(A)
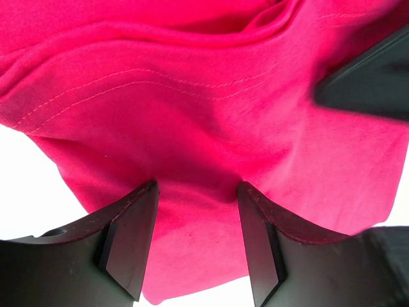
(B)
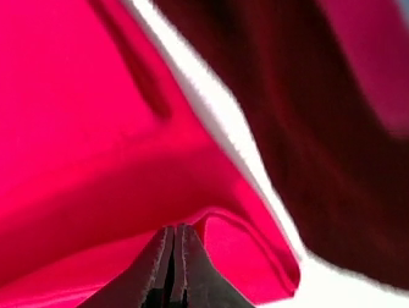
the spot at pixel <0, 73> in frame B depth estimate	7.5 in
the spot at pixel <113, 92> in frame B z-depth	7.5 in
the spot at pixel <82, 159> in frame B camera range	8.3 in
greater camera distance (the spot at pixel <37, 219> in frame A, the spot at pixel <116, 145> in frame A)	the spot at pixel <37, 219> in frame A
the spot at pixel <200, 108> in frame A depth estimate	4.8 in
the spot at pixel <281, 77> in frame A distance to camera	4.9 in
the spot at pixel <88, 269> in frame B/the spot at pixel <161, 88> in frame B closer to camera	the spot at pixel <161, 88> in frame B
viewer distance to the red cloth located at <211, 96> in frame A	4.6 in
